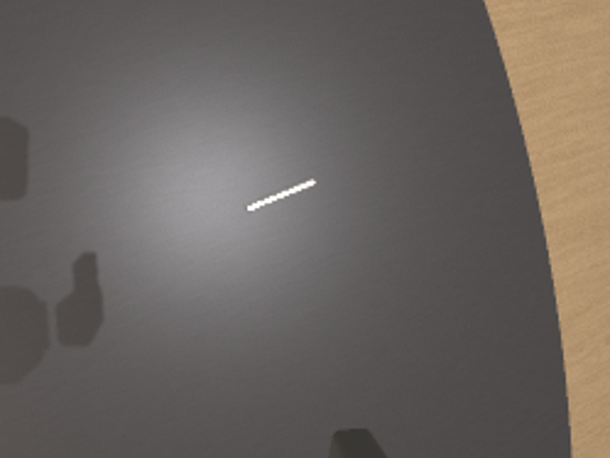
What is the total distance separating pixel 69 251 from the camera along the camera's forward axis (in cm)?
34.7

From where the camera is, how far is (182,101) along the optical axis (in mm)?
359

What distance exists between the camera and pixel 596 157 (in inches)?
62.62

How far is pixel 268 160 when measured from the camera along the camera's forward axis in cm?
37.6

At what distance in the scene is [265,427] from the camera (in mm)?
388

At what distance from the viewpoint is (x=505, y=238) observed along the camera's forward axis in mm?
426

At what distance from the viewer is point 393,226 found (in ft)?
1.316
